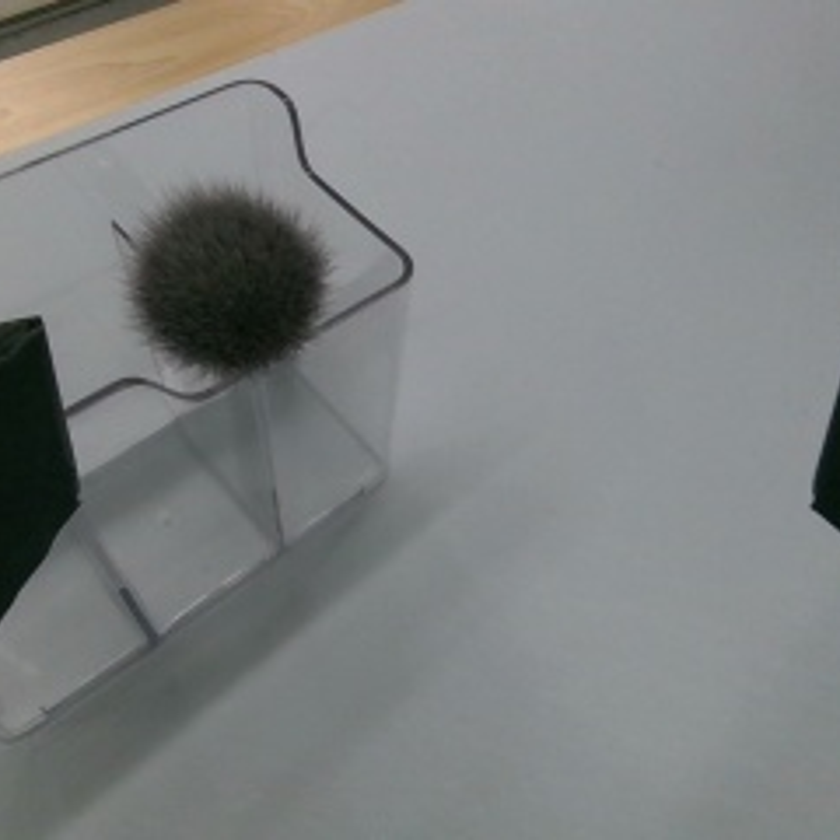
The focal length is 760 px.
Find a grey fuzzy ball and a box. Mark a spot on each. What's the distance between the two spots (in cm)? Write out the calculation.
Grey fuzzy ball: pixel (232, 274), depth ≈ 10.1 cm
Box: pixel (187, 488), depth ≈ 17.5 cm
Offset across the image ≈ 4.4 cm
Depth offset = 17.5 − 10.1 = 7.4 cm
Total distance = √(offset across the image² + depth offset²) = √(4.4² + 7.4²) = 8.6 cm
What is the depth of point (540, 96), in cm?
35.1
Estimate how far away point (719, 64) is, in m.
0.375
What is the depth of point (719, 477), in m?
0.240
